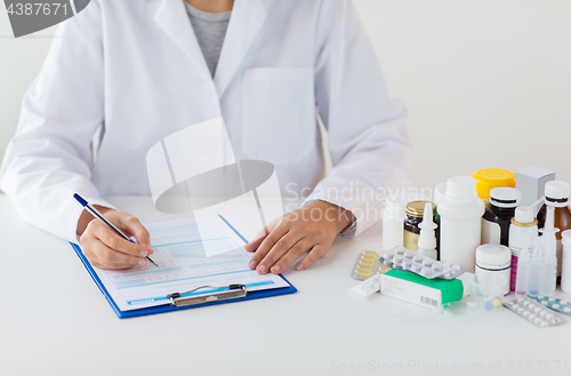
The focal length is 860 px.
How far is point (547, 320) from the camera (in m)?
1.000
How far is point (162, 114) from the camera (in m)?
1.493
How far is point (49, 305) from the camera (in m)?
1.057
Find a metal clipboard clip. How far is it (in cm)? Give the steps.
Location: (208, 297)
Opposite edges: (170, 301), (246, 290)
Apparent span = sqrt((246 - 170)**2 + (301 - 290)**2) = 77 px
True span ~ 9.4 cm
Distance = focal length * true span / apparent span = 860 * 9.4 / 77 = 105.0 cm
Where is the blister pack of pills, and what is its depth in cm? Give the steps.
Location: (419, 264)
Opposite edges: (380, 256), (463, 272)
Apparent span = sqrt((463 - 380)**2 + (272 - 256)**2) = 85 px
True span ~ 10.3 cm
Distance = focal length * true span / apparent span = 860 * 10.3 / 85 = 104.2 cm
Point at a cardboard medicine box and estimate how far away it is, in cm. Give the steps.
Location: (420, 288)
Opposite edges: (380, 282), (463, 295)
Apparent span = sqrt((463 - 380)**2 + (295 - 282)**2) = 84 px
True span ~ 10.0 cm
Distance = focal length * true span / apparent span = 860 * 10.0 / 84 = 102.4 cm
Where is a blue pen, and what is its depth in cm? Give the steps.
Location: (104, 221)
Opposite edges: (73, 194), (158, 265)
Apparent span = sqrt((158 - 73)**2 + (265 - 194)**2) = 111 px
True span ~ 15.2 cm
Distance = focal length * true span / apparent span = 860 * 15.2 / 111 = 117.8 cm
